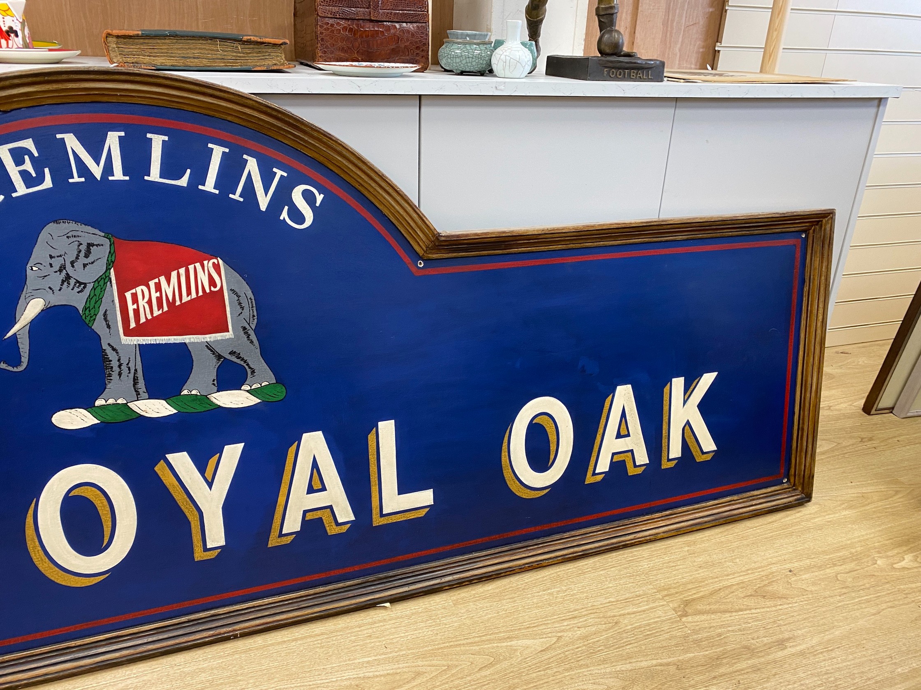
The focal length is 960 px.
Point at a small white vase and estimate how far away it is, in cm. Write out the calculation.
Position in the image: (512, 54)
Opposite edges: (510, 78), (514, 19)
Size in the image = √((514 − 510)² + (78 − 19)²) = 59 px
Actual size ≈ 12.8 cm
Depth = focal length × actual size / size in the image = 960 × 12.8 / 59 = 208.3 cm
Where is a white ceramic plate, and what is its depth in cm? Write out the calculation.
Position in the image: (367, 68)
Opposite edges: (314, 63), (418, 68)
Size in the image = √((418 − 314)² + (68 − 63)²) = 104 px
Actual size ≈ 21.0 cm
Depth = focal length × actual size / size in the image = 960 × 21.0 / 104 = 193.8 cm
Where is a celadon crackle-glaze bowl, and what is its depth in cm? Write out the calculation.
Position in the image: (466, 56)
Opposite edges: (438, 56), (492, 56)
Size in the image = 492 − 438 = 54 px
Actual size ≈ 11.8 cm
Depth = focal length × actual size / size in the image = 960 × 11.8 / 54 = 209.8 cm
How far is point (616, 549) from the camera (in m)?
2.32
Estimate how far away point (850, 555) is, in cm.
233.1
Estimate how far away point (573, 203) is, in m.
2.23
